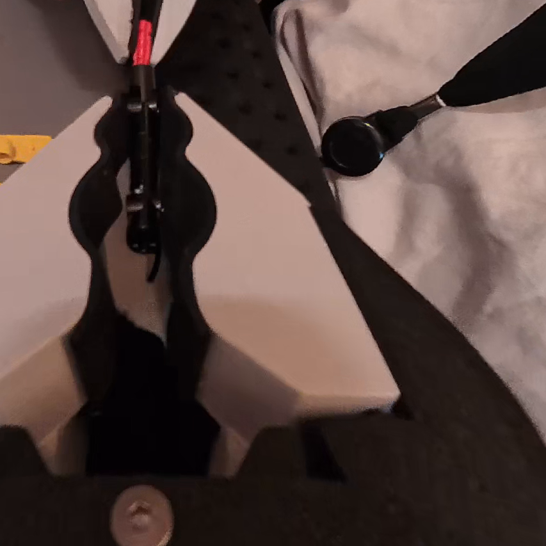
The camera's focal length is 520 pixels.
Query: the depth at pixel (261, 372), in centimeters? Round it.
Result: about 7 centimeters
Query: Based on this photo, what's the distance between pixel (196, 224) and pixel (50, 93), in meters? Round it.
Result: about 0.15 meters
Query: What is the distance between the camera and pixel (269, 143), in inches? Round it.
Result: about 10 inches
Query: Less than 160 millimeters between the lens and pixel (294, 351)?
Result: yes
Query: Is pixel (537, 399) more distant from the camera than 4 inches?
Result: yes
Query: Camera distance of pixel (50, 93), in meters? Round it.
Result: about 0.21 meters
